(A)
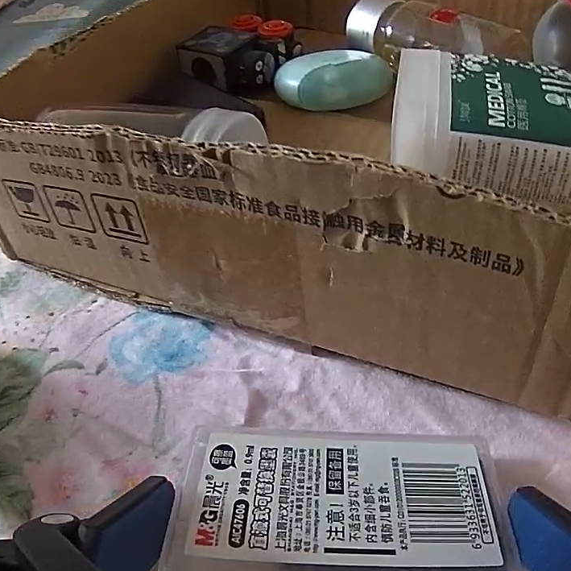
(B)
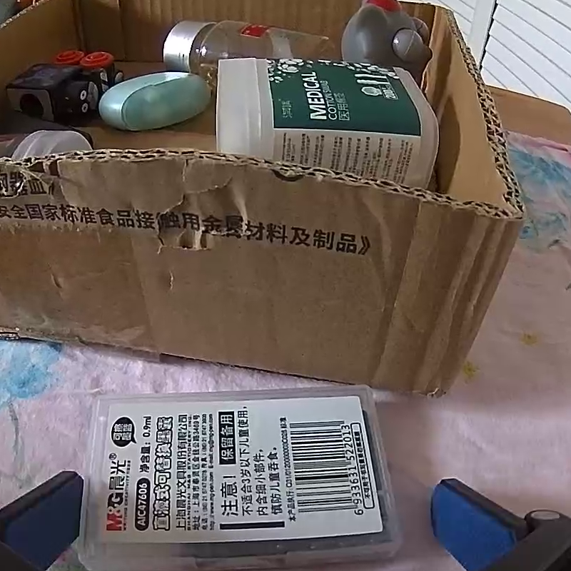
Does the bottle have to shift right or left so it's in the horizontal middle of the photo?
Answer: right
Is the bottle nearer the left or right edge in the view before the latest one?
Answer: right
